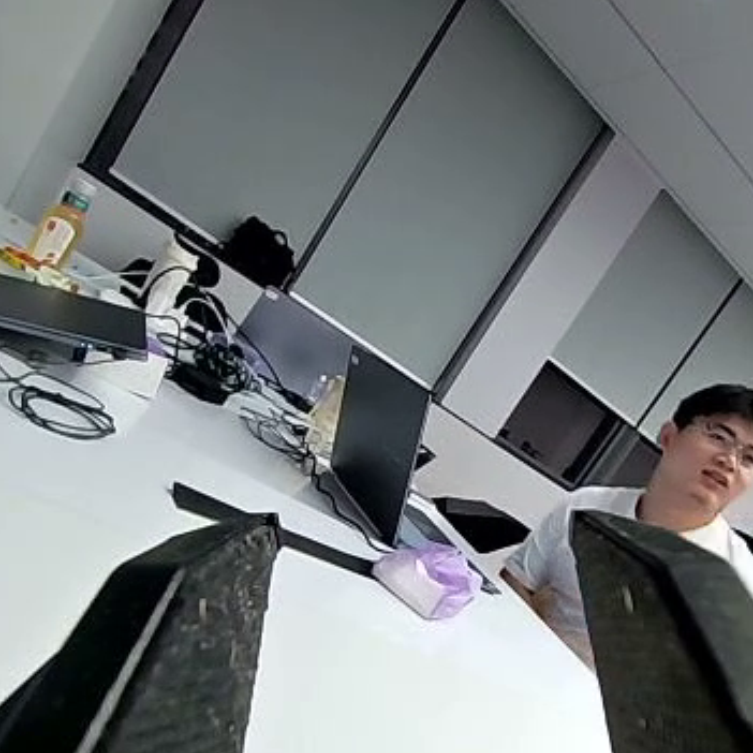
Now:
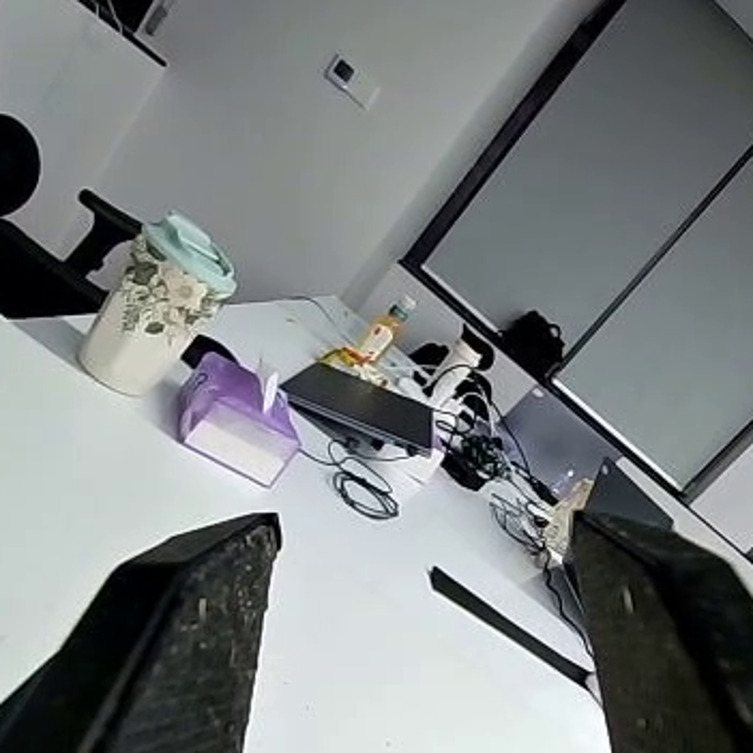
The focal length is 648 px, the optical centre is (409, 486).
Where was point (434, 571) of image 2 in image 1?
[176, 488]
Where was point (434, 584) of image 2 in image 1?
[178, 501]
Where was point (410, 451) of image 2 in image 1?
[117, 354]
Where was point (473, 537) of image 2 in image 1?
[223, 450]
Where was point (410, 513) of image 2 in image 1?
[133, 430]
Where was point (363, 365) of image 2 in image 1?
[40, 269]
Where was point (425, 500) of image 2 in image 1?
[153, 416]
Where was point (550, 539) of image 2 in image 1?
[313, 445]
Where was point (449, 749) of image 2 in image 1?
hidden
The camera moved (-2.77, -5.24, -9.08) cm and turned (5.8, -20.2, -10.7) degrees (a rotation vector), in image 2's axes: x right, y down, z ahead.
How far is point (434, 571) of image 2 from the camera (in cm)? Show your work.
Same point in image 1: (176, 488)
Lens distortion: small
Corrected for the turn = (176, 488) rotated by (-5.8, 20.2, 10.7) degrees = (410, 532)
Parallax in y = 532 - 571 = -39 px
Pixels from centre = 532 - 486 = 46 px
Depth = (focal length * move down - pixels from centre * move ahead) / parallax = (648 * (-5.24) - 46 * (-9.08)) / (-39) = (-3395.52 - (-417.68)) / (-39) = -2977.84 / (-39) = 76.4 cm
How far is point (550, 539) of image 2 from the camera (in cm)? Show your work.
Same point in image 1: (313, 445)
Lens distortion: small
Corrected for the turn = (313, 445) rotated by (-5.8, 20.2, 10.7) degrees = (546, 515)
Parallax in y = 515 - 539 = -24 px
Pixels from centre = 515 - 486 = 29 px
Depth = (focal length * move down - pixels from centre * move ahead) / parallax = (648 * (-5.24) - 29 * (-9.08)) / (-24) = (-3395.52 - (-263.32)) / (-24) = -3132.2 / (-24) = 130.5 cm
